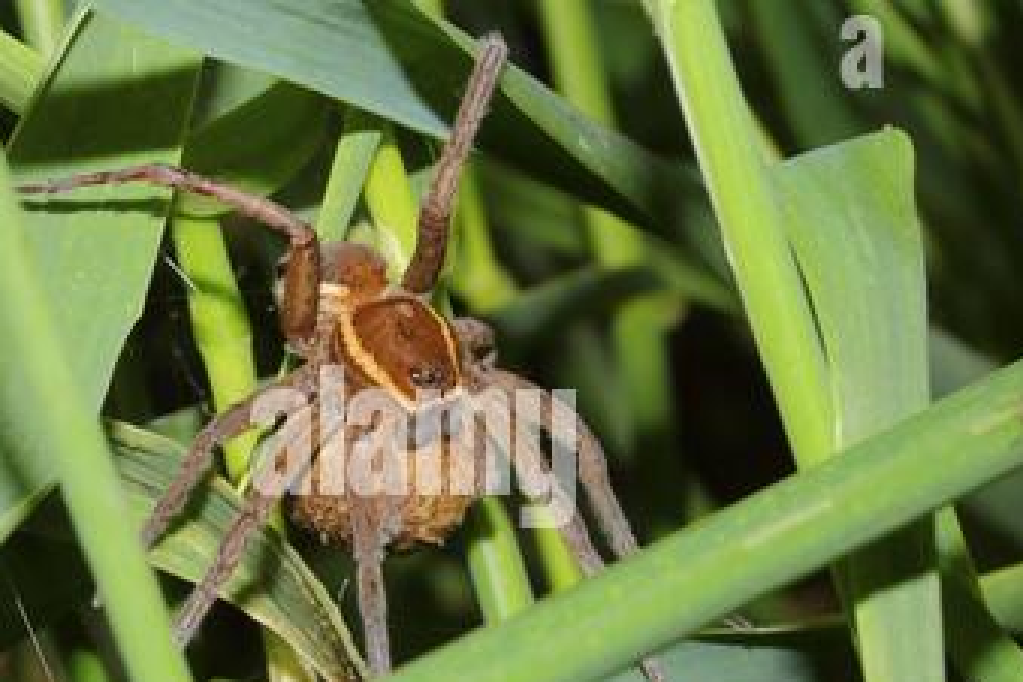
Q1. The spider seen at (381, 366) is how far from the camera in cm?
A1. 19

